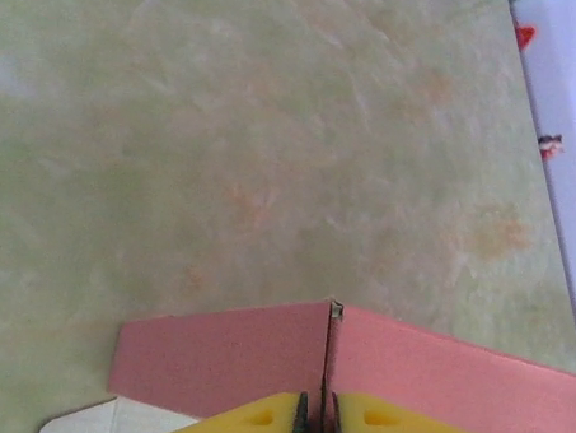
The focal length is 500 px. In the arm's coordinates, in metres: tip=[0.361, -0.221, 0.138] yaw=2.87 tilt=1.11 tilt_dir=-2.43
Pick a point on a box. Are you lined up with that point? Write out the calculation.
Box: at (225, 359)
Going straight down, the gripper lands at: (317, 386)
Offset right in the image: about 0.005 m (as if seen from straight overhead; perspective puts the point's pixel left of the landing spot)
Offset up in the image: about 0.008 m
Image right, in the arm's axes = (cos(yaw), sin(yaw)) = (cos(2.87), sin(2.87)) = (-0.963, 0.268)
Image up, in the arm's axes = (-sin(yaw), cos(yaw)) = (-0.268, -0.963)
Move = offset right * image right + offset up * image up = 0.005 * (-0.963, 0.268) + 0.008 * (-0.268, -0.963) = (-0.007, -0.006) m
Goal = tip + move = (0.361, -0.221) + (-0.007, -0.006) = (0.354, -0.227) m
Length of the move = sqrt((-0.007)^2 + (-0.006)^2) = 0.009 m
Lined up (within 0.02 m)? 0.009 < 0.02, so yes
